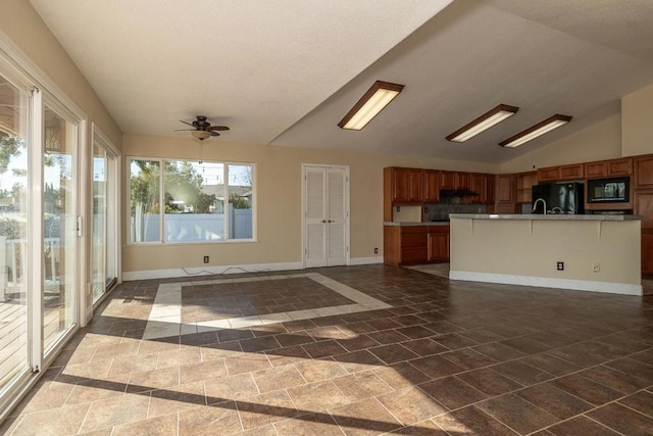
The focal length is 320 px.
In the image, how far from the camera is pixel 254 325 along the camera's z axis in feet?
10.5

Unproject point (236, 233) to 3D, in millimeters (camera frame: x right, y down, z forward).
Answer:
(-1687, 286, 6059)

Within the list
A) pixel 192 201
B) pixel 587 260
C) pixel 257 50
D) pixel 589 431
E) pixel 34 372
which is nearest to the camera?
pixel 589 431

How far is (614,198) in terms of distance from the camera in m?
5.86

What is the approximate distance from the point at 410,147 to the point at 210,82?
4.65 m

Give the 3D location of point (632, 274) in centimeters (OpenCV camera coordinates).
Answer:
(404, 74, 428)

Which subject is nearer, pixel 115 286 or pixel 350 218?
pixel 115 286

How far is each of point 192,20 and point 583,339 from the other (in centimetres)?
411

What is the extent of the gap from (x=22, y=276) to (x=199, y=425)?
5.20ft

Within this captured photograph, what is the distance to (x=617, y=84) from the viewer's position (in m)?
5.48

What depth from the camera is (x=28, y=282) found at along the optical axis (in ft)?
7.16

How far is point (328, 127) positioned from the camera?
5.77 meters

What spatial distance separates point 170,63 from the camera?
10.0 feet

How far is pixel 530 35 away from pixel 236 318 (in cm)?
475

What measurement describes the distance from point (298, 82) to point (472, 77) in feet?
8.88

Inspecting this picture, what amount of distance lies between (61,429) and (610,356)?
360 centimetres

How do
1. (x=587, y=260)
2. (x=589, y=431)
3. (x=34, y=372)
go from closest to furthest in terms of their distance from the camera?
(x=589, y=431)
(x=34, y=372)
(x=587, y=260)

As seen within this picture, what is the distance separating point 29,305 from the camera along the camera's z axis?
2188mm

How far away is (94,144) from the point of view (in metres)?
3.76

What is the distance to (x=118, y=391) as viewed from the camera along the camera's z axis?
202 cm

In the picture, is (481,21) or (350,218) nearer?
(481,21)

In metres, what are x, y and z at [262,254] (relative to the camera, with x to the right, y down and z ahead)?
(-1.22, 0.70, 6.18)
